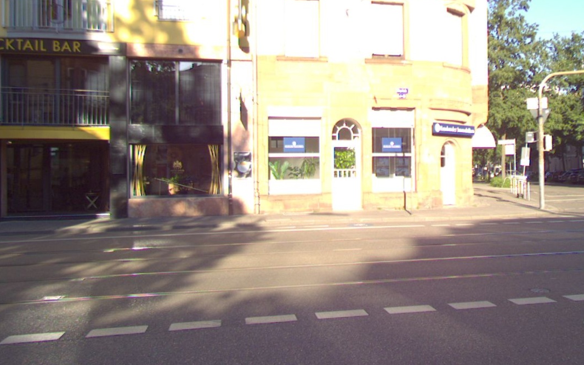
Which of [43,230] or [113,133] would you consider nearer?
[43,230]

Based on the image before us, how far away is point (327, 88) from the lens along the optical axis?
18.3 m

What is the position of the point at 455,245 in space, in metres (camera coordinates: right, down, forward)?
(3.19, 1.21, 10.45)

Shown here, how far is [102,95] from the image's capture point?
58.7ft

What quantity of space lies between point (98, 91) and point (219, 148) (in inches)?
159

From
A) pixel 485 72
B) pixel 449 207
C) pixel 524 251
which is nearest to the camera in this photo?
pixel 524 251

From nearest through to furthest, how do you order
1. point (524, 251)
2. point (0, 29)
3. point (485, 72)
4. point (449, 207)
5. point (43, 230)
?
point (524, 251), point (43, 230), point (0, 29), point (449, 207), point (485, 72)

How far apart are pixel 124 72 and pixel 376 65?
8093mm

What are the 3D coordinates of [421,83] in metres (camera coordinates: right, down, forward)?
(4.55, -3.38, 18.67)

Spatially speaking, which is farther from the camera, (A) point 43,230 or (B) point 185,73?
(B) point 185,73

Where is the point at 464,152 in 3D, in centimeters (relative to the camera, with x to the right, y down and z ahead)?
(661, -109, 2030)

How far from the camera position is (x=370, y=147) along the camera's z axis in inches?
732

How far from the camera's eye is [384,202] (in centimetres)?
1855

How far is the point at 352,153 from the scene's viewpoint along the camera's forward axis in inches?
766

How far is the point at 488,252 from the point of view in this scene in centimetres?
933

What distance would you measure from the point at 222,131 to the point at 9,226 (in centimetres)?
647

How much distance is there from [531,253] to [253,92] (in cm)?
1110

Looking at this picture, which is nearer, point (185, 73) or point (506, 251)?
point (506, 251)

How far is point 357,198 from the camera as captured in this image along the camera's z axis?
746 inches

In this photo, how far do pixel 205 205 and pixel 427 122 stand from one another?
7989mm

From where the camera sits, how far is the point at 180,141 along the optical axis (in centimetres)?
1784

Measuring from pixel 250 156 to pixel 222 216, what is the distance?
6.72 feet

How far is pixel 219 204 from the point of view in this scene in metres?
18.0
